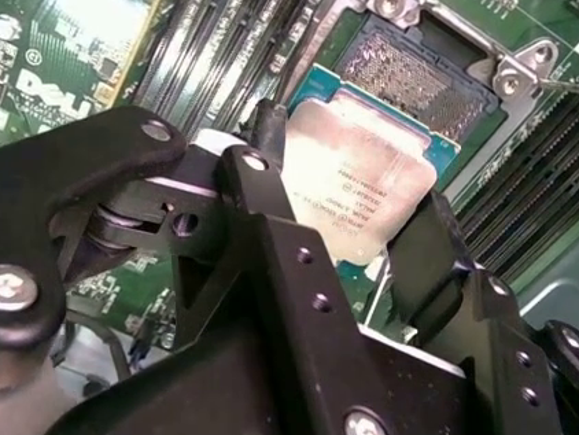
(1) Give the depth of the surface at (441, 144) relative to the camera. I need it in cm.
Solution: 15.3 centimeters.
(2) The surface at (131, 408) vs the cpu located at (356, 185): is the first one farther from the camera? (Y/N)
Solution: N.
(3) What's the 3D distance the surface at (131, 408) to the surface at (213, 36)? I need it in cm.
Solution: 13.4 centimeters.
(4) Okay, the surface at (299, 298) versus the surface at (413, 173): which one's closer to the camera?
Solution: The surface at (299, 298).
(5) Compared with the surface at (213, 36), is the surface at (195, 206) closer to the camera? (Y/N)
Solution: Y.
